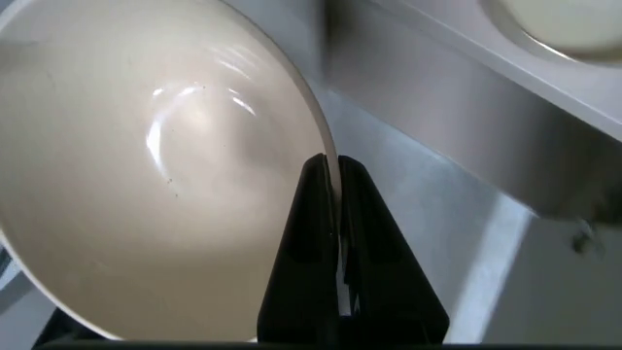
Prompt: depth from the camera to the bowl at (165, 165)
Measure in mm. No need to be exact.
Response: 201 millimeters.

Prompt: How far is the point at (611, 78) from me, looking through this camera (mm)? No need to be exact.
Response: 195 millimeters.

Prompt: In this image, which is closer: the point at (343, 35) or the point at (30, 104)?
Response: The point at (30, 104).

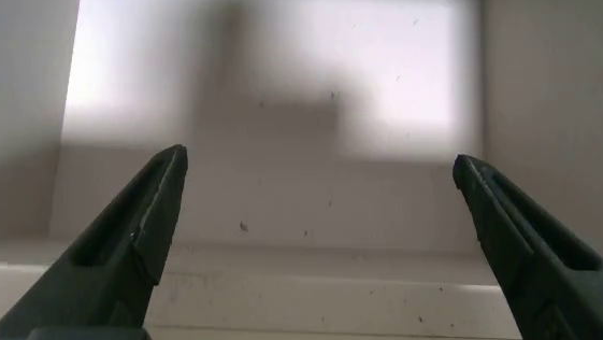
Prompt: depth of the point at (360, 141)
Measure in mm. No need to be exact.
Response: 358 millimeters.

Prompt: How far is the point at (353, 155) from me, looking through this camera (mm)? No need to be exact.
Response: 355 millimeters.

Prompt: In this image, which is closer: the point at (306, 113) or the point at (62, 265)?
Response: The point at (62, 265).

